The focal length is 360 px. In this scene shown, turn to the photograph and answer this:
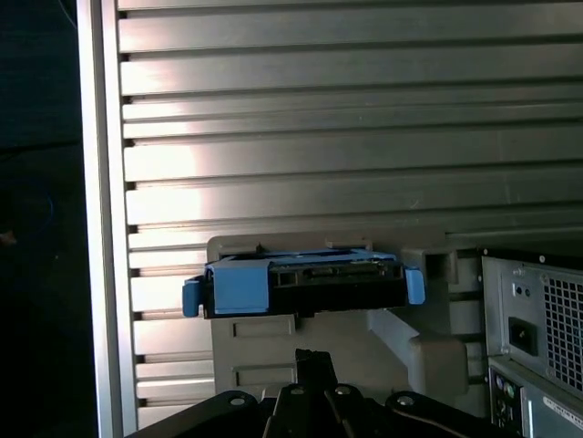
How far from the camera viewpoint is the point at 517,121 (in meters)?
0.338

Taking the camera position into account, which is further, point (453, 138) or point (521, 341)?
point (453, 138)

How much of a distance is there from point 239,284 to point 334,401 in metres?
0.080

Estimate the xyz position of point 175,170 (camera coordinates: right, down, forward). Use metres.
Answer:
(-0.107, -0.049, 0.329)

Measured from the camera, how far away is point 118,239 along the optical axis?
0.326m

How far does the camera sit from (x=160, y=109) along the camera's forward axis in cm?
32.9

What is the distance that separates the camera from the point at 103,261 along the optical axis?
32.5 centimetres

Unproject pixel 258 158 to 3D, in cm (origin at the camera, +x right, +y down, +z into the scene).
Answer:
(-3.1, -6.0, 33.1)

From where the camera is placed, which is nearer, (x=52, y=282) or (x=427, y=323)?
(x=427, y=323)

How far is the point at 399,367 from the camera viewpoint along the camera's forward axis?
32.7 cm

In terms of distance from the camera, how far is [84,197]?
1085 mm

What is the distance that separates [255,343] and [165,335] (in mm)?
83

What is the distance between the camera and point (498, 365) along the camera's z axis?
1.011 feet

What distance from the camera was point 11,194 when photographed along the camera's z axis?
1094mm

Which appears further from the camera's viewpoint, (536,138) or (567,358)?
(536,138)

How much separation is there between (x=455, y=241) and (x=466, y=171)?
2.63 inches

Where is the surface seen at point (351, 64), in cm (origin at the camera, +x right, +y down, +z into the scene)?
(5.5, -14.8, 33.3)

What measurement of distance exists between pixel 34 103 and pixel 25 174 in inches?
8.61

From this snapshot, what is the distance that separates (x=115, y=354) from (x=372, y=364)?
0.235m

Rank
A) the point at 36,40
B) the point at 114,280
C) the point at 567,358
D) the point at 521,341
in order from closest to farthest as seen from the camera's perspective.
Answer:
the point at 567,358
the point at 521,341
the point at 114,280
the point at 36,40

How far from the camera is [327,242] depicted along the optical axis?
0.322m

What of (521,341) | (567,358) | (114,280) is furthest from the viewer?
(114,280)

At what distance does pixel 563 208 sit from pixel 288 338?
286 mm
